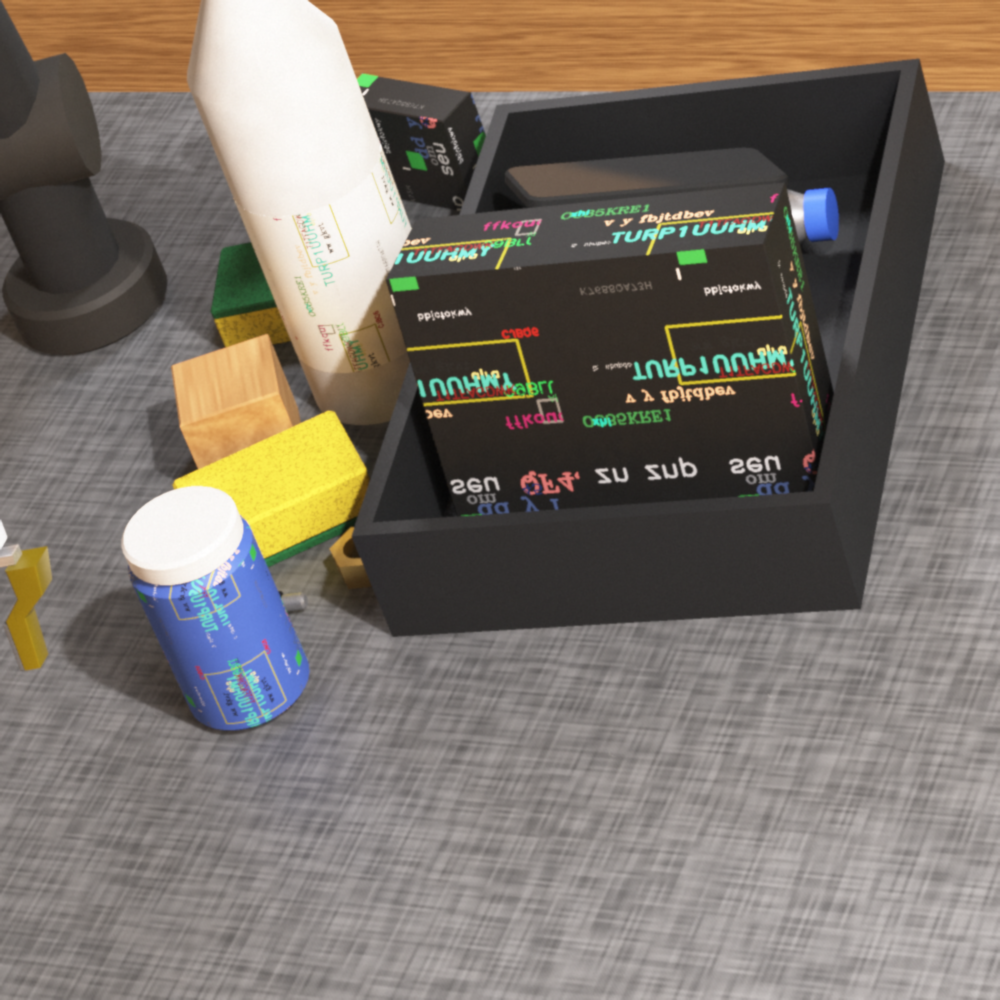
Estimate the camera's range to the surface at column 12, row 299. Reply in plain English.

Somewhere near 7.4 feet.

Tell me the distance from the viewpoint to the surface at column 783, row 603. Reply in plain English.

6.2 feet or so.

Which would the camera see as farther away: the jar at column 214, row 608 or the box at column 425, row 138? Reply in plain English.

I think the box.

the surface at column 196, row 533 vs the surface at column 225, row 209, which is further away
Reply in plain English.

The surface at column 225, row 209 lies farther out.

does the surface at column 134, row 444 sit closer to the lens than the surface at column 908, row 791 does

No

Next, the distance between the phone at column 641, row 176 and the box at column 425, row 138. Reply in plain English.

Best guess: 0.6 feet.

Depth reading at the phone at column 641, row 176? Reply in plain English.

Its depth is about 6.8 feet.

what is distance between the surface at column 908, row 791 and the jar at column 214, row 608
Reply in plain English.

~1.2 feet

